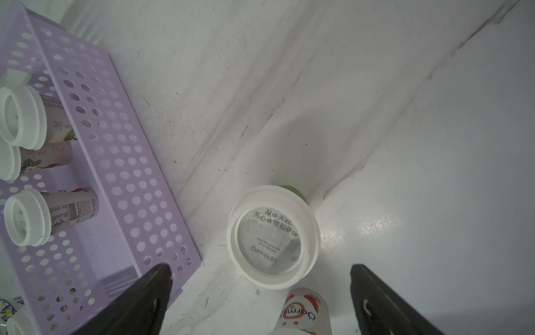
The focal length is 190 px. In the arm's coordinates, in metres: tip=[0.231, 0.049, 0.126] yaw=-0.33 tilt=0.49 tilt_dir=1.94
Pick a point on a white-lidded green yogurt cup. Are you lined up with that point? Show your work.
White-lidded green yogurt cup: at (272, 237)
Spot straight below the gripper: (281, 235)
Gap right in the image ≈ -0.007 m
Gap up in the image ≈ -0.004 m
Image right, in the arm's axes = (cos(yaw), sin(yaw)) = (cos(-0.33), sin(-0.33)) = (0.946, -0.324)
Image up, in the arm's axes = (-sin(yaw), cos(yaw)) = (0.324, 0.946)
Move = gap right × image right + gap up × image up = -0.007 × (0.946, -0.324) + (-0.004) × (0.324, 0.946) = (-0.008, -0.002) m
Target = tip + move = (0.231, 0.049) + (-0.008, -0.002) = (0.223, 0.047) m
Length of the move = √((-0.008)² + (-0.002)²) = 0.008 m
Lined up (within 0.02 m)? 0.008 < 0.02, so yes
